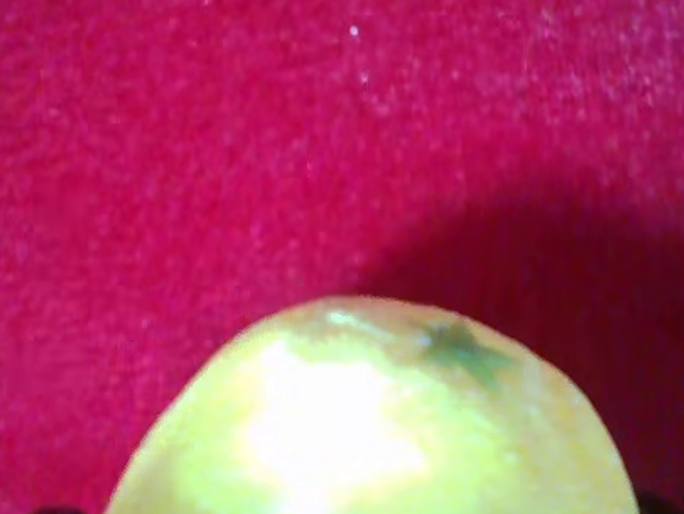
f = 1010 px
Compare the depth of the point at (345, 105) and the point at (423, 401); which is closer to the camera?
The point at (423, 401).
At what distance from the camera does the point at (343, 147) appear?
12 centimetres.
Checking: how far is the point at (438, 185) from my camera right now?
12 centimetres.
